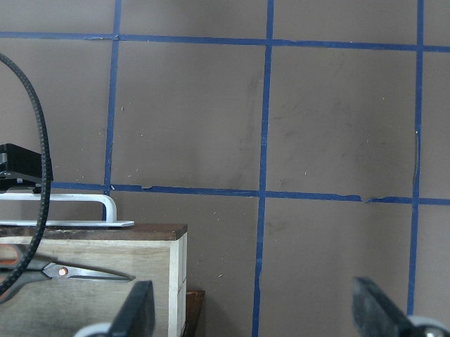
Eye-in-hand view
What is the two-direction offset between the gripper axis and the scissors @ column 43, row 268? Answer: 0.222 metres to the left and 0.076 metres down
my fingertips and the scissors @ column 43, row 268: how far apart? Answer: 0.309 metres
